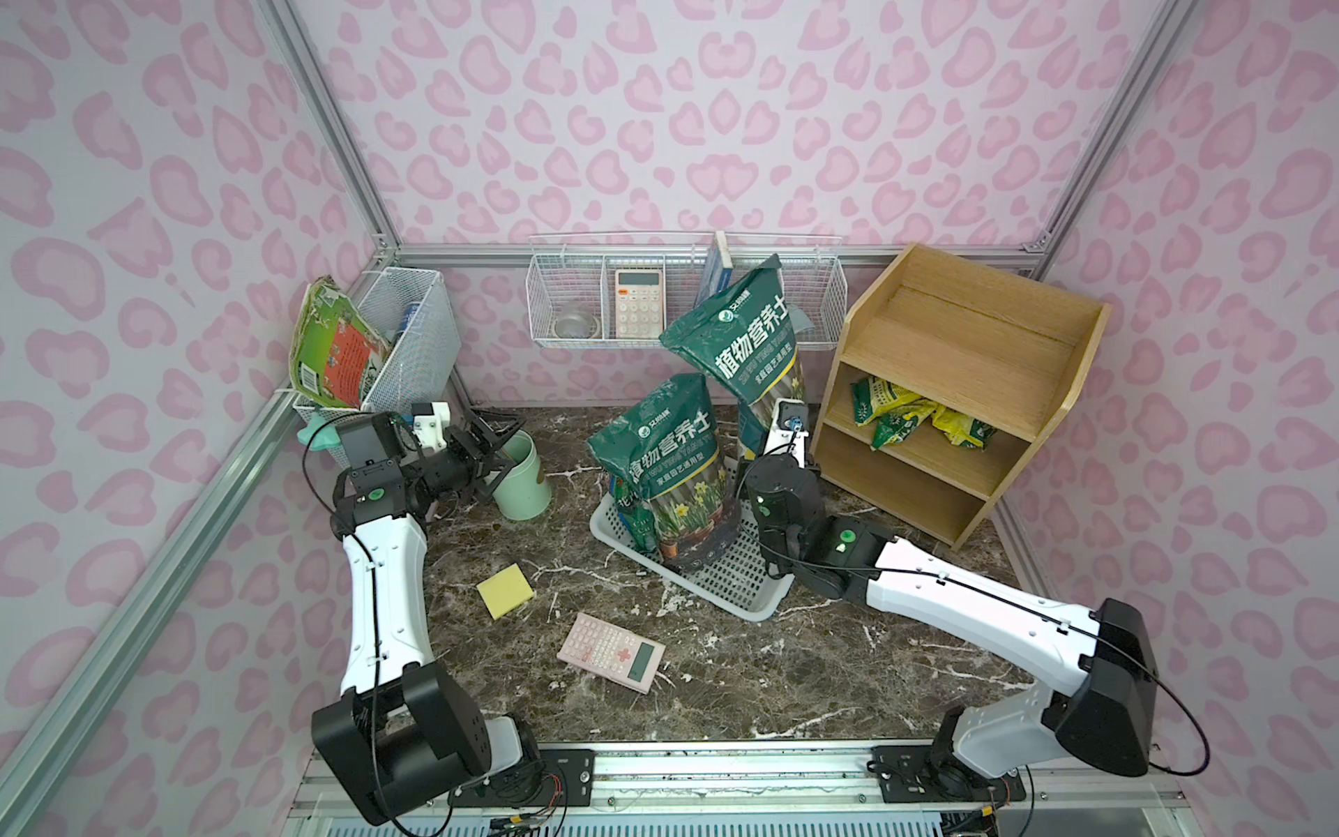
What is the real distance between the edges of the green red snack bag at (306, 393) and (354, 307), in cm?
16.3
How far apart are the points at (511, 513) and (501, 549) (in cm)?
7.8
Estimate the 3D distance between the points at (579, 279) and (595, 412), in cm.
33.7
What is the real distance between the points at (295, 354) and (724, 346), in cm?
54.8
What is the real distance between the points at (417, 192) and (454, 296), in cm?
20.7
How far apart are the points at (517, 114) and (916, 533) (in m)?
1.002
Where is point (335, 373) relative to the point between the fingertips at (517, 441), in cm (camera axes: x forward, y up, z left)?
-1.6, 9.7, 25.5
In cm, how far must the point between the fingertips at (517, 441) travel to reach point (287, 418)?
28.8
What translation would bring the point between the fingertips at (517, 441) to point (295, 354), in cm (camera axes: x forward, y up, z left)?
-9.9, 11.0, 25.0
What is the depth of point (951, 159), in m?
0.867
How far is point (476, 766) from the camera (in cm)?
43.1
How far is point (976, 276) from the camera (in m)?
0.892
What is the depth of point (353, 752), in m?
0.388
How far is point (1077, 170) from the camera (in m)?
0.864
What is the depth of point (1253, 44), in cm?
63.6
